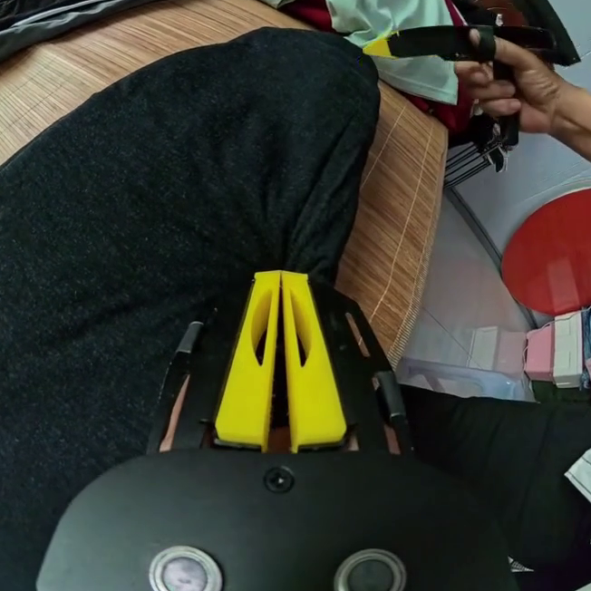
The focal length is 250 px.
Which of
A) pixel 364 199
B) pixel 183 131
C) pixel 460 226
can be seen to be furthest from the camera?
pixel 460 226

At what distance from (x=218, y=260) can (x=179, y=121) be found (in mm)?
127

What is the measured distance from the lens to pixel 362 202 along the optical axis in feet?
0.89

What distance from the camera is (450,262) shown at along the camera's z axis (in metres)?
1.48

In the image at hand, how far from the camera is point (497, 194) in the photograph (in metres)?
1.36

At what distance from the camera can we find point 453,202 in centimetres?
162.5

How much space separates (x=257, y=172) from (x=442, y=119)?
0.56m

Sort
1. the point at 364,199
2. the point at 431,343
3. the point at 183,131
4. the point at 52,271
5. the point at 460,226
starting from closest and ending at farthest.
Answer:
the point at 52,271 < the point at 183,131 < the point at 364,199 < the point at 431,343 < the point at 460,226

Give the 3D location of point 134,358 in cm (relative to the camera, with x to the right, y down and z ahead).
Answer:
(-9.4, 3.8, 12.9)

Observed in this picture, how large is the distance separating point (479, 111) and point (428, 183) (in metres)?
0.55

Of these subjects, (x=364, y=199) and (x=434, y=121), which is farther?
(x=434, y=121)

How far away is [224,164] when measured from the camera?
0.18 m

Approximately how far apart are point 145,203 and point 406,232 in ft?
0.92

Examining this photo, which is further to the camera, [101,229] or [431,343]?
[431,343]

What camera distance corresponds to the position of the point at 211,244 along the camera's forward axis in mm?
163

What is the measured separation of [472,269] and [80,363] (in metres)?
2.09

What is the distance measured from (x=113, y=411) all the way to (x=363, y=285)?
0.747ft

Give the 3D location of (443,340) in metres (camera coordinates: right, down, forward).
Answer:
(0.834, 0.258, 1.301)

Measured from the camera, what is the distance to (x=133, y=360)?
129 mm

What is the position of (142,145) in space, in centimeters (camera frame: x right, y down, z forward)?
(-11.4, -11.2, 15.0)

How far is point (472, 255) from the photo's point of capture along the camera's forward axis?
1.66 m

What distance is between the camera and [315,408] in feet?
0.23

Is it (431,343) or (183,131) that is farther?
(431,343)
